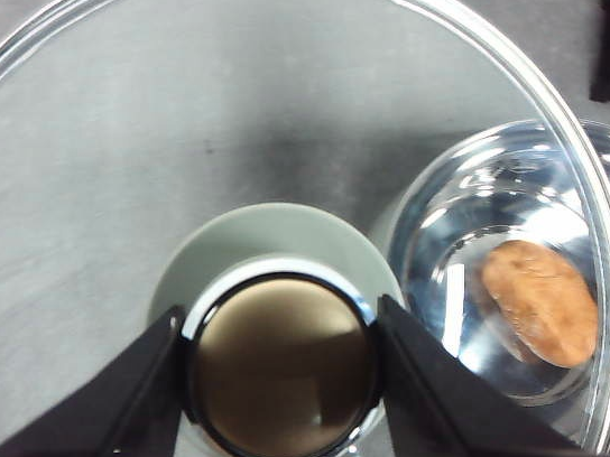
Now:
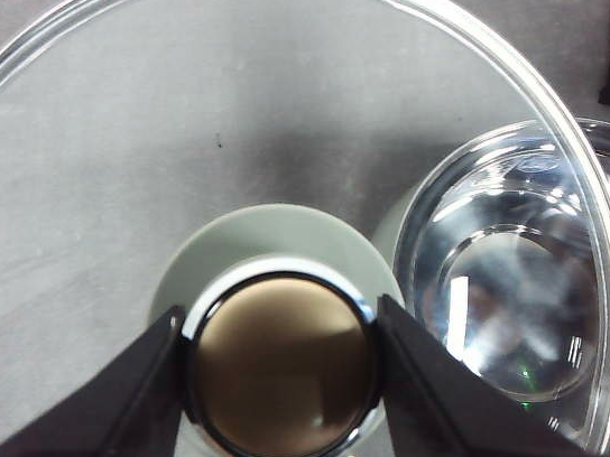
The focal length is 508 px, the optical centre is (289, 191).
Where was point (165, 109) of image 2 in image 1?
[154, 115]
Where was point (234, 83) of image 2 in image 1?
[224, 88]
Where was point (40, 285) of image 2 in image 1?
[32, 296]
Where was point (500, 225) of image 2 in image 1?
[493, 226]
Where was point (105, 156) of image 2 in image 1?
[95, 164]
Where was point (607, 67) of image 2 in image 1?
[596, 63]
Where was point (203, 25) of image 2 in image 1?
[190, 29]
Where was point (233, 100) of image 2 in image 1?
[223, 105]
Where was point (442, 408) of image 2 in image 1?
on the gripper
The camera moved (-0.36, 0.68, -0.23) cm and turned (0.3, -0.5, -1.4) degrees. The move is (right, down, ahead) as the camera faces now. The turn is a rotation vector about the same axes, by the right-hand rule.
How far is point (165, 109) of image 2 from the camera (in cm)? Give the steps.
In image 1: (154, 115)
Lens distortion: small
Without the rotation = (154, 115) rotated by (-0.3, 0.5, 1.4) degrees = (161, 115)
Parallax in y = 115 - 109 = 6 px, too small to triangulate
Estimated depth: about 51.1 cm
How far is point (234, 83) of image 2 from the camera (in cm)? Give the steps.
In image 1: (224, 88)
Lens distortion: small
Without the rotation = (224, 88) rotated by (-0.3, 0.5, 1.4) degrees = (231, 89)
Parallax in y = 89 - 83 = 6 px, too small to triangulate
Estimated depth: about 51.7 cm
